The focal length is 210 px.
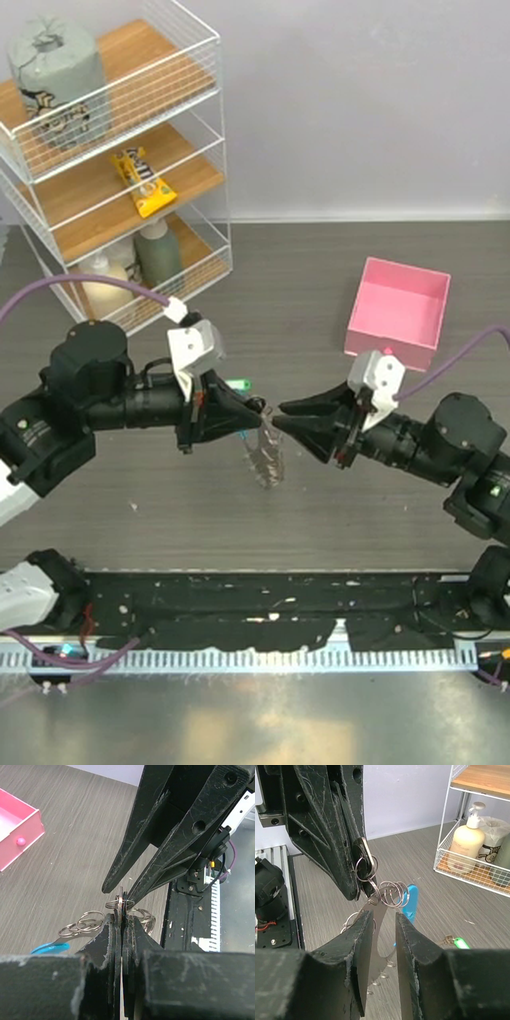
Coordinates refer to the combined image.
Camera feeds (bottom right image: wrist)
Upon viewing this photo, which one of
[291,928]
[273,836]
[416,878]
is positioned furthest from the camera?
[273,836]

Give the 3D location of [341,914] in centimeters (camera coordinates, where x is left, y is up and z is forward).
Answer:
(9.9, -5.4, 50.9)

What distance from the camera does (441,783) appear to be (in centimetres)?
76.4

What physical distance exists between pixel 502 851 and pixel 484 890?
0.109 meters

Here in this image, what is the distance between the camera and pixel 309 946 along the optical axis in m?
0.451

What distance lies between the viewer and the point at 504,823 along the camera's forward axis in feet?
1.805

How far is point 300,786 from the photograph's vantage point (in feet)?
0.472

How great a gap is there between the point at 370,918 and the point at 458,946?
366 mm

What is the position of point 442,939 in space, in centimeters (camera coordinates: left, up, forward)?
(-13.2, -10.4, 45.5)

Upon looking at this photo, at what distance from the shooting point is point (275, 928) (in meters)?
0.473

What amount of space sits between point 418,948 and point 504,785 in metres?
0.473

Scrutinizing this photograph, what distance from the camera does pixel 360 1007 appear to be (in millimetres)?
89

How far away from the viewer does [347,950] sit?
0.079 meters

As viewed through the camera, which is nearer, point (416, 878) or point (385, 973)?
point (385, 973)

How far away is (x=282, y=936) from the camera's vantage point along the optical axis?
0.458 m

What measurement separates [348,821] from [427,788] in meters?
0.729

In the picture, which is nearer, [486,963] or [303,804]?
[486,963]

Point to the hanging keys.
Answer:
(412, 904)

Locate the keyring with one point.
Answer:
(394, 894)
